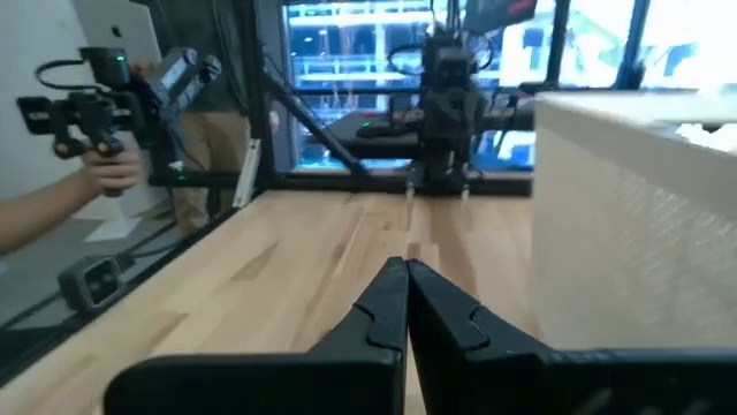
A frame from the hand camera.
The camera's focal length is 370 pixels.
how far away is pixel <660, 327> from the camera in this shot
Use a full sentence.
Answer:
Seen from the camera, pixel <660, 327> lies at a depth of 16.4 cm.
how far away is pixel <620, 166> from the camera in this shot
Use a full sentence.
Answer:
Seen from the camera, pixel <620, 166> lies at a depth of 18.6 cm.
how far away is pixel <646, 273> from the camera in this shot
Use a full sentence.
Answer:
Seen from the camera, pixel <646, 273> lies at a depth of 17.3 cm.
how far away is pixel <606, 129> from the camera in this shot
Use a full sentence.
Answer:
Seen from the camera, pixel <606, 129> lies at a depth of 19.3 cm.
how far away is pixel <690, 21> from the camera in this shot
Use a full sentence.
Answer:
Seen from the camera, pixel <690, 21> lies at a depth of 292.2 cm.
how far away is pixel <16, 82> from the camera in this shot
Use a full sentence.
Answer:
Seen from the camera, pixel <16, 82> lies at a depth of 217.8 cm.
